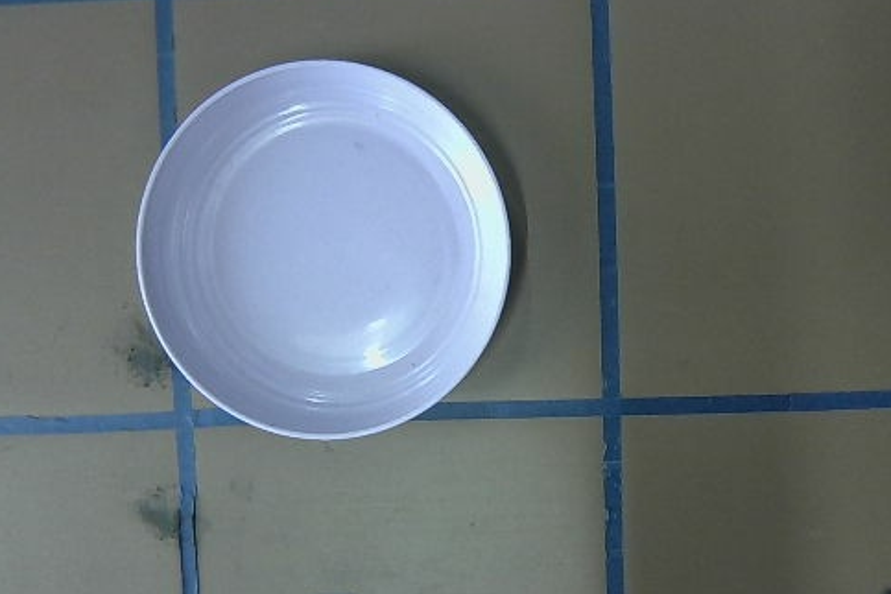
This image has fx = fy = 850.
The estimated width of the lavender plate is 20 cm.
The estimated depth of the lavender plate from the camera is 47 cm.
